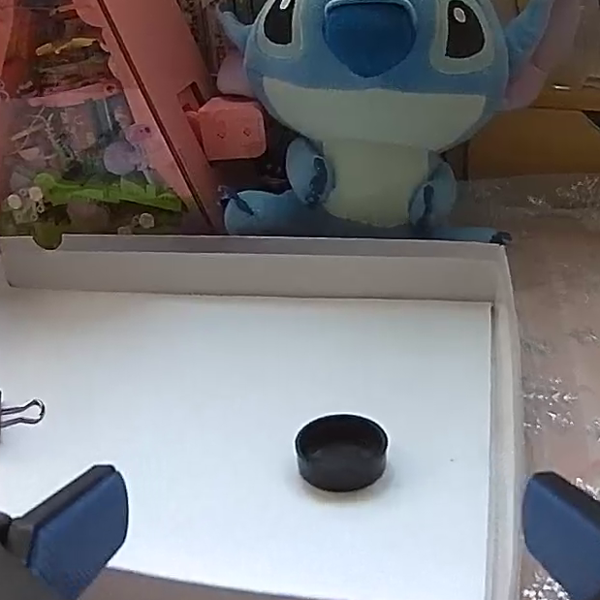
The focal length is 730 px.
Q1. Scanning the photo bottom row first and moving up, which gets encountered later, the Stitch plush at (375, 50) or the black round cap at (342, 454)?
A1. the Stitch plush

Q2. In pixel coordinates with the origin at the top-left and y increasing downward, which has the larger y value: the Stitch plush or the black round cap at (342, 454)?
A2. the black round cap

